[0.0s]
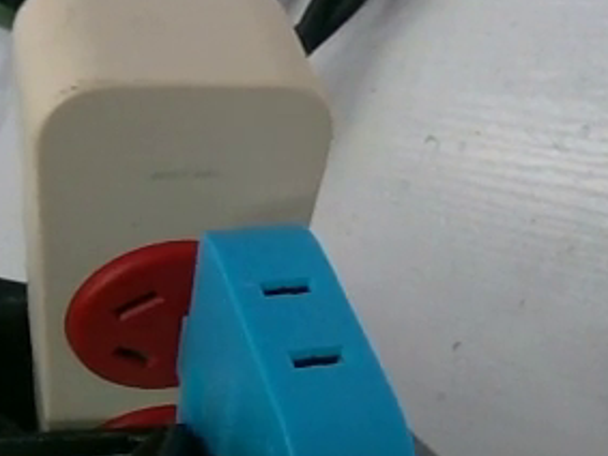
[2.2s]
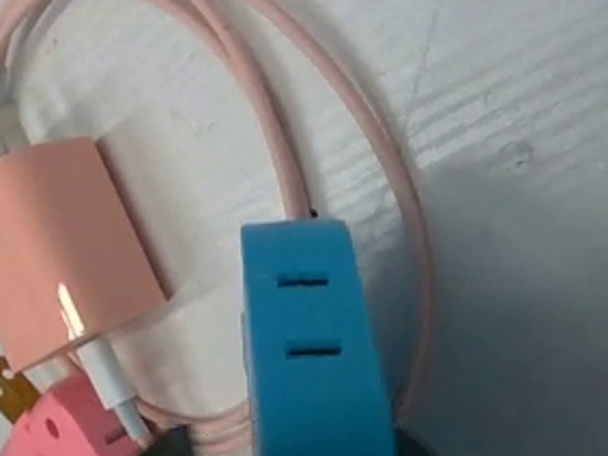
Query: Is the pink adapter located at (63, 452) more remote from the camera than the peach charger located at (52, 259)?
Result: Yes
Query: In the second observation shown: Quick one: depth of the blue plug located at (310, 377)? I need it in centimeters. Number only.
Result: 10.5
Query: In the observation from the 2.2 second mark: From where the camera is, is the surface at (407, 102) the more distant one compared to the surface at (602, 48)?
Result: Yes
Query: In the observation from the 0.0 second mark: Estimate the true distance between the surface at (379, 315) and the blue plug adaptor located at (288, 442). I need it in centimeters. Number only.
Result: 20.6
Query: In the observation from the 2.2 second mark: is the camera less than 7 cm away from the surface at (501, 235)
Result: No
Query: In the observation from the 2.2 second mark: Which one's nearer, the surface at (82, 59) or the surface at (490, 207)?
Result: surface at (490, 207)
